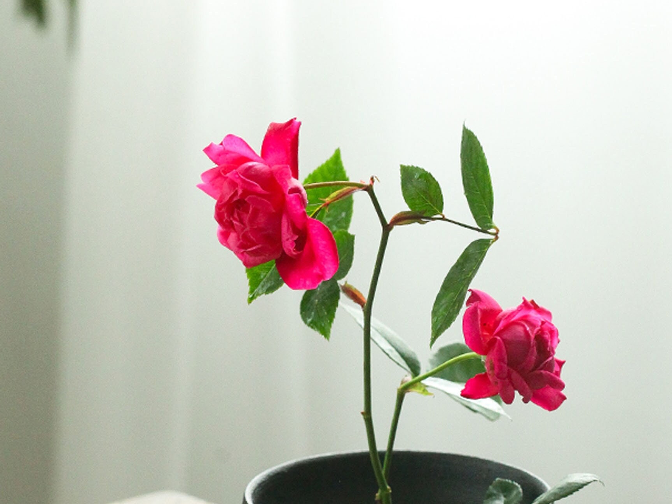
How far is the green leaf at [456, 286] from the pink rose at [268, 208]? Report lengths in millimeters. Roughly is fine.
Around 100 millimeters.
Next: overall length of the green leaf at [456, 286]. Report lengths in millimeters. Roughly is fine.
Around 54 millimeters.
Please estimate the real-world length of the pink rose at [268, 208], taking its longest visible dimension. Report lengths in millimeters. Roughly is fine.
Around 75 millimeters.
